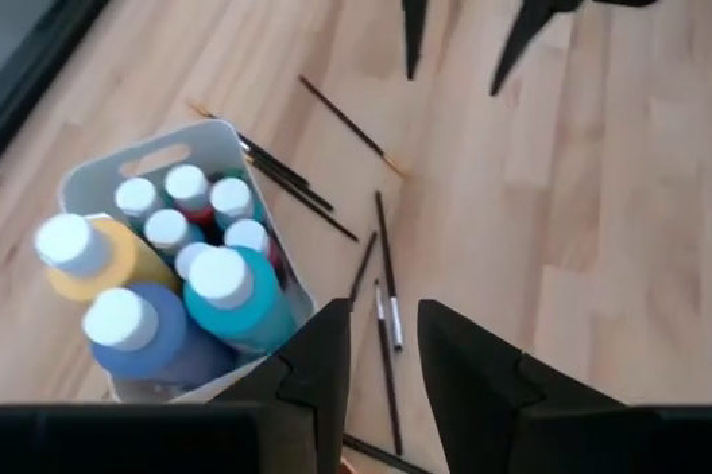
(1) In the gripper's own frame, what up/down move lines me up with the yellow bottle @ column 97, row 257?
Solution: down: 2.7 cm
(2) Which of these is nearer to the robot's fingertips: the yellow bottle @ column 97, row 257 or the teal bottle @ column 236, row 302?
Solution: teal bottle
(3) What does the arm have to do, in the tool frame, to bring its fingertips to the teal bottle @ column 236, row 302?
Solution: left: 6.5 cm, down: 4.5 cm and forward: 9.8 cm
